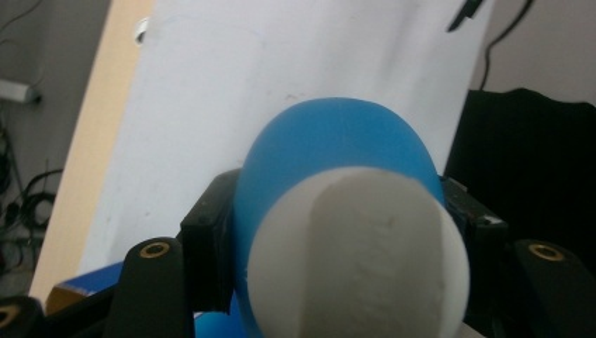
Q1. Find the real distance, not the image one, between the spot at pixel <167, 42> and the spot at pixel <17, 34>. Report lengths in cm. Digits only.
A1. 132.7

Q2. When you look at this picture and think about how far things are from the camera, which would you say is nearer, the spot at pixel <179, 92> or the spot at pixel <9, 106>?
A2. spot at pixel <179, 92>

Q3. Looking from the camera, how much further away is the spot at pixel <488, 100> than the spot at pixel <264, 199>? Report lengths in cm. Digits only.
A3. 46.6

